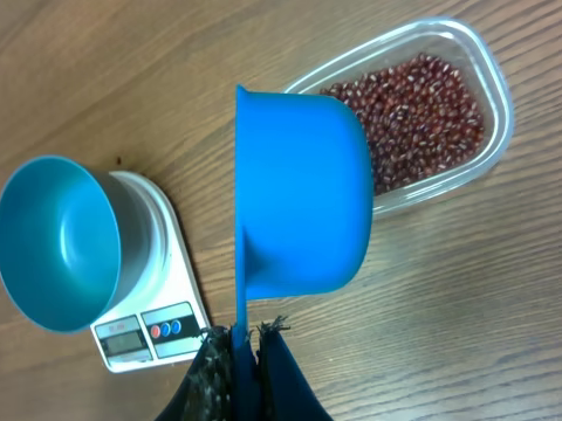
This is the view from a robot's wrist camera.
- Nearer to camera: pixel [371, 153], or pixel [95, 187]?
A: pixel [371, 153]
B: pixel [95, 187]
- A: pixel [371, 153]
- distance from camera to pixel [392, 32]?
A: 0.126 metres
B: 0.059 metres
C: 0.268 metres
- C: 0.268 metres
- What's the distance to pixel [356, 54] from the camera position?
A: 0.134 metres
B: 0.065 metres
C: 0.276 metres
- C: 0.276 metres
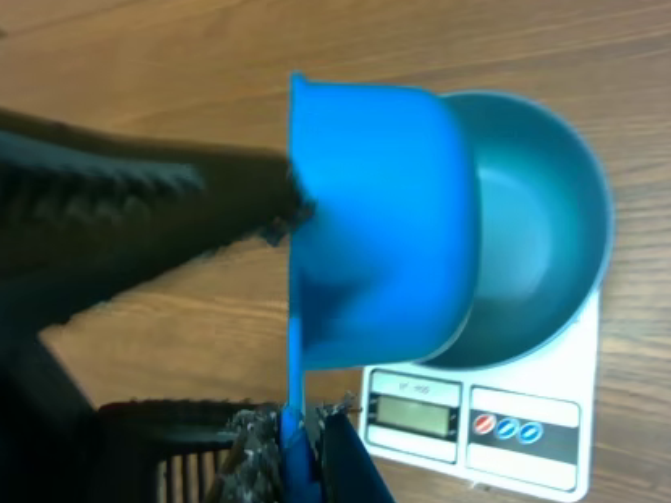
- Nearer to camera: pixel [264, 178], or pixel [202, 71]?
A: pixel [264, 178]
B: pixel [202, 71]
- A: pixel [264, 178]
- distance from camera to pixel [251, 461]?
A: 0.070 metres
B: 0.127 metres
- A: 0.070 metres
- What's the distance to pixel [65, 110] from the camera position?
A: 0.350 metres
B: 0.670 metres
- B: 0.670 metres
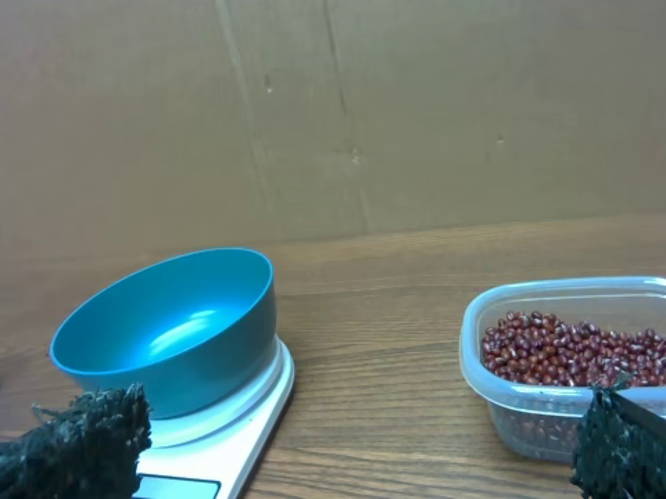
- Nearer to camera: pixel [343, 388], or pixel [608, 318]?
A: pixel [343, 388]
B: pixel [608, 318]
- B: pixel [608, 318]
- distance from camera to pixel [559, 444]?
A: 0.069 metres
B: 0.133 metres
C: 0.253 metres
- C: 0.253 metres
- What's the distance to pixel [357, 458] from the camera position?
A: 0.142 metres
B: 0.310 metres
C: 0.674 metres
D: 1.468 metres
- B: 0.310 metres
